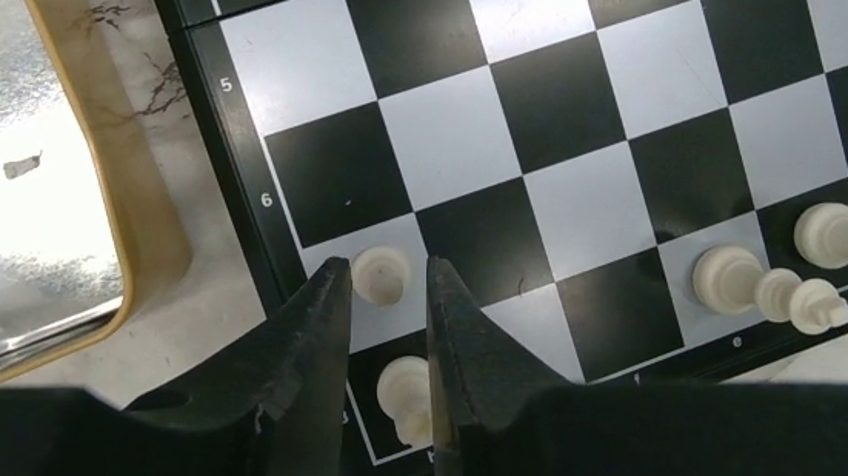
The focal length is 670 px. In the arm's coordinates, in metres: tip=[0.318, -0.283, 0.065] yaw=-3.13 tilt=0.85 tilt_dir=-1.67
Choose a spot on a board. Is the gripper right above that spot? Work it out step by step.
Board: at (570, 37)
Where the gripper would land: (379, 257)
Error right in the image ≈ 0.053 m
Error up in the image ≈ 0.058 m
Image right, in the arm's axes = (cos(yaw), sin(yaw)) = (cos(-3.13), sin(-3.13)) = (-1.000, -0.012)
Image up, in the arm's axes = (-sin(yaw), cos(yaw)) = (0.012, -1.000)
Move = error right × image right + error up × image up = 0.053 × (-1.000, -0.012) + 0.058 × (0.012, -1.000) = (-0.052, -0.059) m
New position = tip + move = (0.318, -0.283) + (-0.052, -0.059) = (0.266, -0.342) m
Distance to move = √((-0.052)² + (-0.059)²) = 0.079 m
Lined up (within 0.02 m)? 0.079 ≥ 0.02, so no
